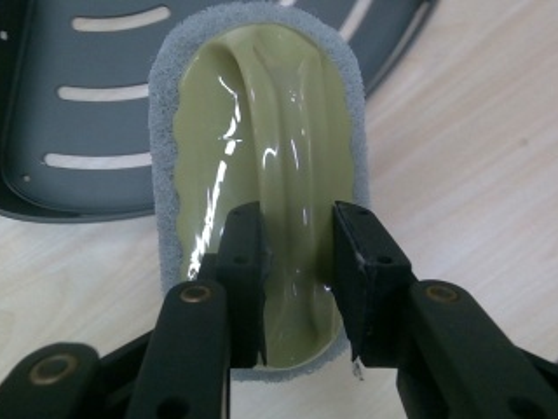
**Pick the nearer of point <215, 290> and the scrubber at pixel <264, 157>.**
Point <215, 290>.

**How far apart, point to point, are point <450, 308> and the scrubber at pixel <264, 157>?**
Around 5.5 centimetres.

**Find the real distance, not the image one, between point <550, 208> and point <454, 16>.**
Around 14.8 centimetres.

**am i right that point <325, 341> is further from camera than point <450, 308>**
Yes.

